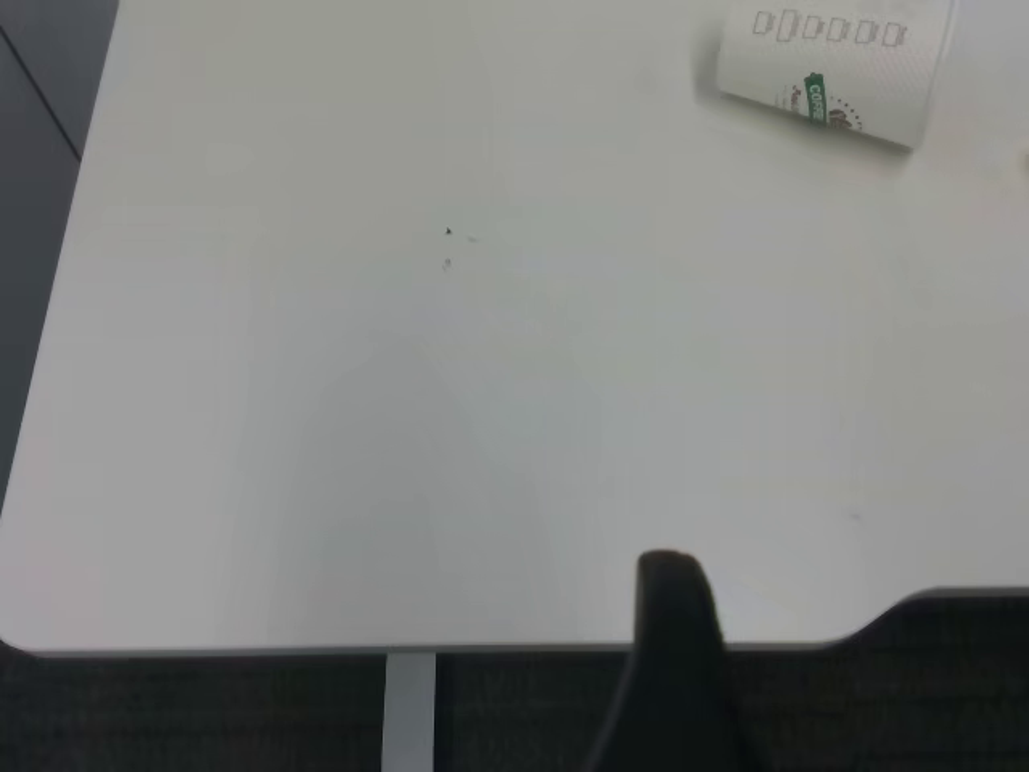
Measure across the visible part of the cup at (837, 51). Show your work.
Actual size ≈ 11.9 cm
Edge pixels: (725, 25), (935, 74)
Size in pixels = √((935 - 725)² + (74 - 25)²) = 216 px
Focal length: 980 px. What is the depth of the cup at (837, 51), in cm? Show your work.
Distance = focal length · actual size / size in pixels = 980 · 11.9 / 216 = 54.0 cm
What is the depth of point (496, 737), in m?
1.190
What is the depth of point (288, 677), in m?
1.221
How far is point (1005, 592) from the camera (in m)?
0.475
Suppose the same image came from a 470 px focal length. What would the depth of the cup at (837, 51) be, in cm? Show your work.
Distance = focal length · actual size / size in pixels = 470 · 11.9 / 216 = 25.9 cm
